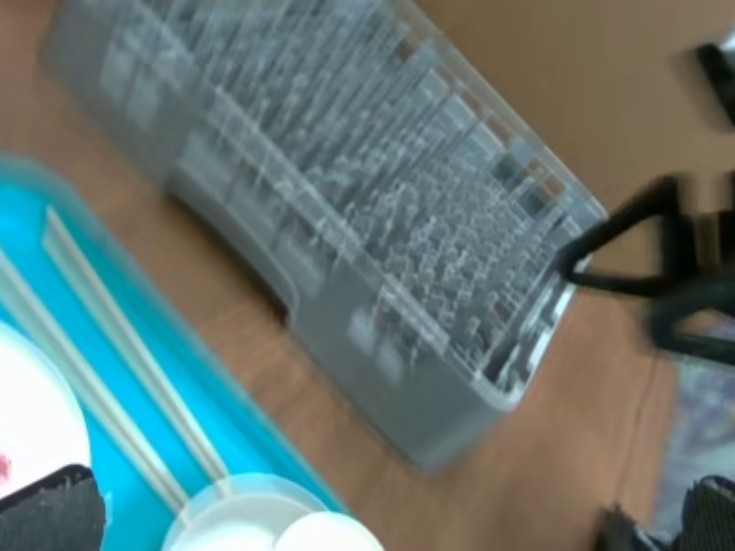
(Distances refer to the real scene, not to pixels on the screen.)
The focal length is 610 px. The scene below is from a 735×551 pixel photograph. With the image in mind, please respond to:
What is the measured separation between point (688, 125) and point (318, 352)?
61.2 cm

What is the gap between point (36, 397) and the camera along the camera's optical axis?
0.348 metres

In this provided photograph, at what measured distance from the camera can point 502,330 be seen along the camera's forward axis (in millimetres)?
630

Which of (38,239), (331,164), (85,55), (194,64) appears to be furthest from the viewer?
(331,164)

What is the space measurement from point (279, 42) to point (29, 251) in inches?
14.47

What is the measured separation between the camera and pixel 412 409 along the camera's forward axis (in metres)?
0.475

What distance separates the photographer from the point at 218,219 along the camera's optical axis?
0.499m

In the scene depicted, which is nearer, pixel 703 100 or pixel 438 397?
pixel 438 397

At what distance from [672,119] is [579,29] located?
0.175 meters

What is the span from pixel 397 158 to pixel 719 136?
1.443ft

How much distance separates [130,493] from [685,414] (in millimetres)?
865

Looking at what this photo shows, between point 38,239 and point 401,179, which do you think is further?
point 401,179

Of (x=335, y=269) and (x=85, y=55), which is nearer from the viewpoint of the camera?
(x=335, y=269)

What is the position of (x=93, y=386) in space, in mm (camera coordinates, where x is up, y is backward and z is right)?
(-68, -379, -167)

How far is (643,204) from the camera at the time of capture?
0.949ft

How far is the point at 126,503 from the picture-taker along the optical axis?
35.3 cm

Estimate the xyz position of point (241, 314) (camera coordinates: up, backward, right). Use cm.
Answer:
(-3.1, -49.0, -9.9)

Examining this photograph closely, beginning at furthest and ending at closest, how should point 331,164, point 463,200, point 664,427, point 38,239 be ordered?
point 664,427
point 463,200
point 331,164
point 38,239

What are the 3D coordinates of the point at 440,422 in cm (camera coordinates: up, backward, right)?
(-11.3, -46.7, 5.7)

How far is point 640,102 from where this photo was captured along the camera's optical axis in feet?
2.672

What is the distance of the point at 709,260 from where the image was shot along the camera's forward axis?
289mm

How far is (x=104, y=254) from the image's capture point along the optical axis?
43.2 cm

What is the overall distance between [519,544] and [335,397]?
0.669ft
